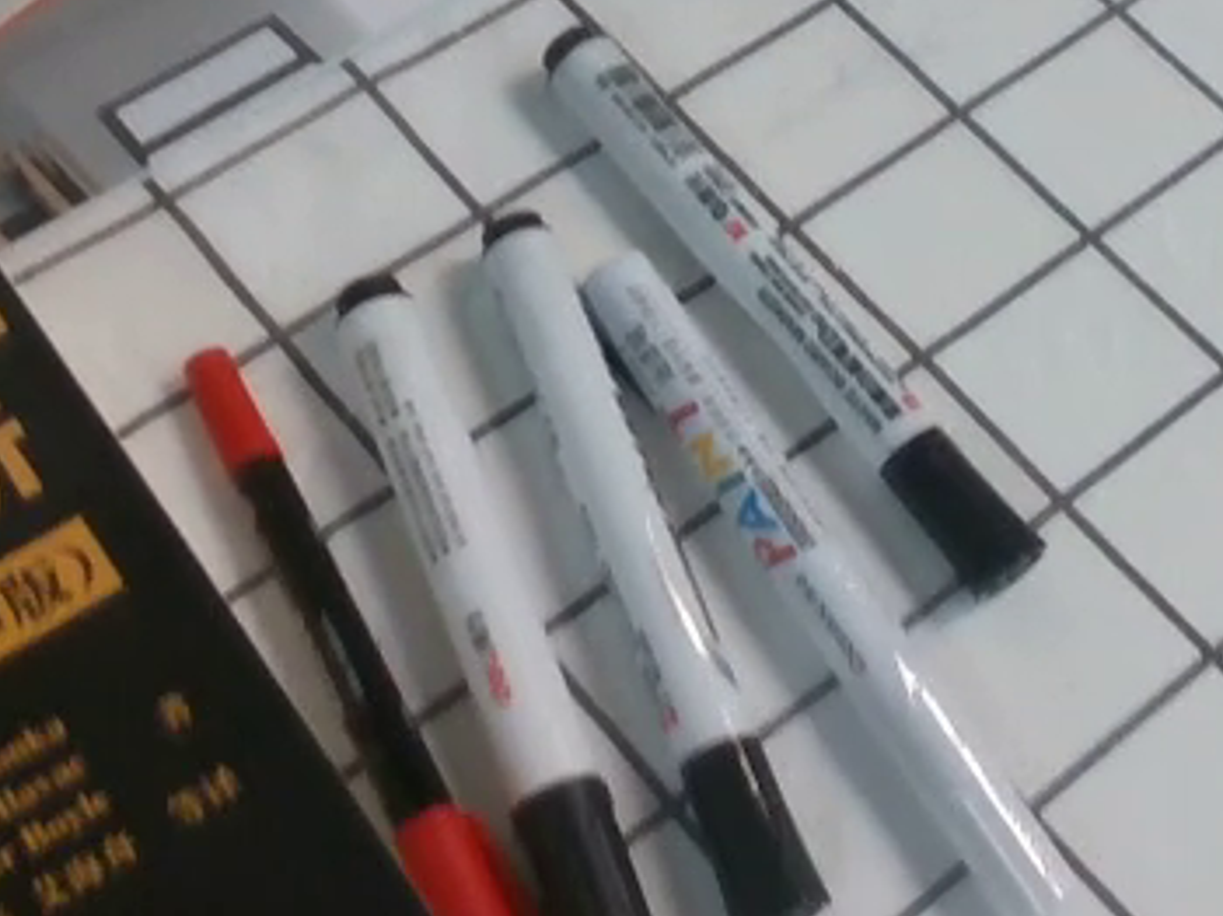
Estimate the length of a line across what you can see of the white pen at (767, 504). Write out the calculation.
Actual size ~ 13.8 cm
Opposite edges: (604, 266), (1049, 914)
Size in pixels = sqrt((1049 - 604)**2 + (914 - 266)**2) = 786 px
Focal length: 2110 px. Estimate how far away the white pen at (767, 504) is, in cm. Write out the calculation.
Distance from the camera = focal length * actual size / size in pixels = 2110 * 13.8 / 786 = 37.0 cm
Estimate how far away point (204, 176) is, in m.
0.412
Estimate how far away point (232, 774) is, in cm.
32.2
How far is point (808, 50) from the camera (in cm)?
44.1
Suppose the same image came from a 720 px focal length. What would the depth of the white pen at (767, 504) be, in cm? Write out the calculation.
Distance from the camera = focal length * actual size / size in pixels = 720 * 13.8 / 786 = 12.6 cm
